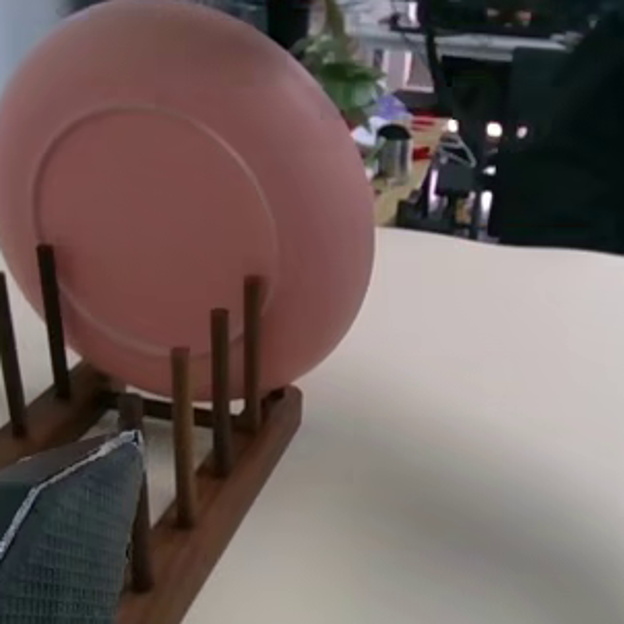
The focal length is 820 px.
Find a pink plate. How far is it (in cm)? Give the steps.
Position in the image: (168, 147)
Edge pixels: (35, 48), (326, 353)
Apparent size = √((326 − 35)² + (353 − 48)²) = 422 px
Actual size ≈ 18.4 cm
Distance from the camera = focal length × actual size ÷ apparent size = 820 × 18.4 ÷ 422 = 35.8 cm
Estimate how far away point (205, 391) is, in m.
0.40
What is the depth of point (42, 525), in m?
0.07
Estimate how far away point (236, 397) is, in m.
0.39
